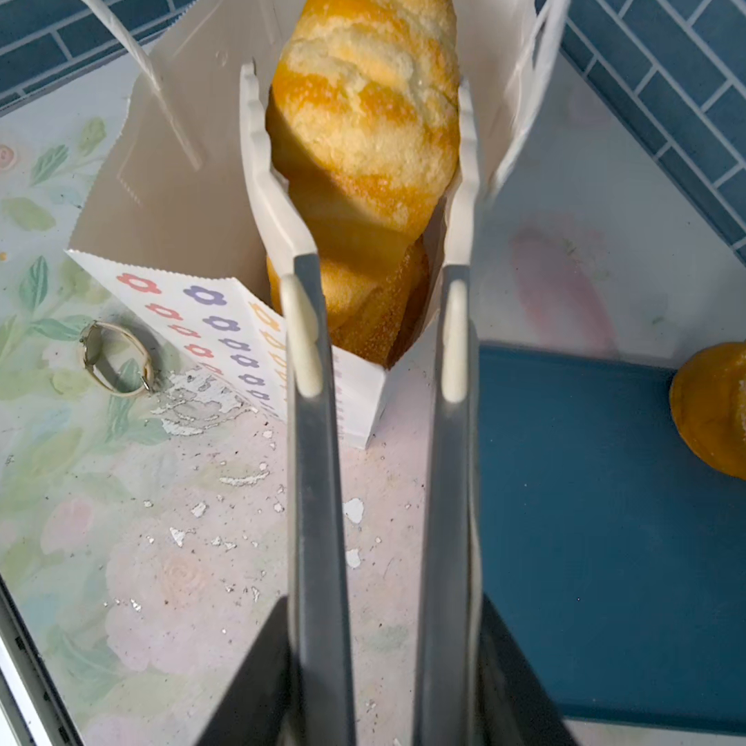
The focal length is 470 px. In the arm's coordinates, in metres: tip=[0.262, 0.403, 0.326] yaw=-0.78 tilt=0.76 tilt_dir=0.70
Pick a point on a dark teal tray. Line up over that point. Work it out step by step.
Dark teal tray: pixel (651, 563)
Going straight down, the gripper lands at: (339, 529)
Error right in the image ≈ 0.265 m
Error up in the image ≈ -0.028 m
Image right, in the arm's axes = (cos(yaw), sin(yaw)) = (cos(-0.78), sin(-0.78)) = (0.711, -0.703)
Image up, in the arm's axes = (-sin(yaw), cos(yaw)) = (0.703, 0.711)
Move = error right * image right + error up * image up = 0.265 * (0.711, -0.703) + (-0.028) * (0.703, 0.711) = (0.169, -0.206) m
New position = tip + move = (0.262, 0.403) + (0.169, -0.206) = (0.431, 0.197) m
Distance to move = sqrt(0.169^2 + (-0.206)^2) = 0.266 m
Lined up to begin with (within 0.02 m)? 0.266 >= 0.02, so no
